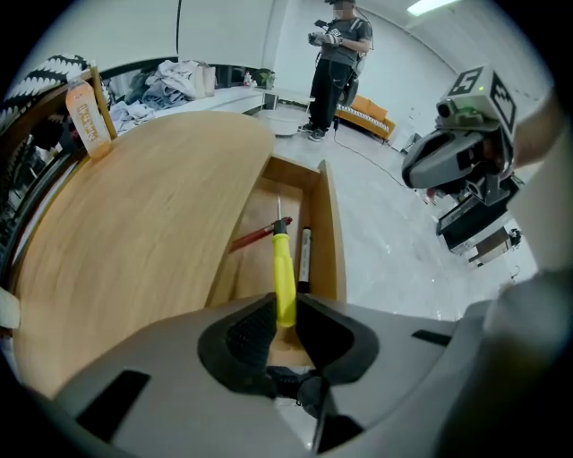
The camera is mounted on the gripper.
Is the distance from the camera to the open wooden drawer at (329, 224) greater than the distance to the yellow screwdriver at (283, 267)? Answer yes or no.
yes
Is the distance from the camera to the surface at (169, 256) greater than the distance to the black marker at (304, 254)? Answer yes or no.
no
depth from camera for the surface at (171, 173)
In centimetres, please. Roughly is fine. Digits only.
14
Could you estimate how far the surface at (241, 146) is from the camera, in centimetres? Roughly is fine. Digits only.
20
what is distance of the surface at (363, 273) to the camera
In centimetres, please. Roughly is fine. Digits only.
65
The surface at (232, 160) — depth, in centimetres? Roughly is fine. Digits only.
18
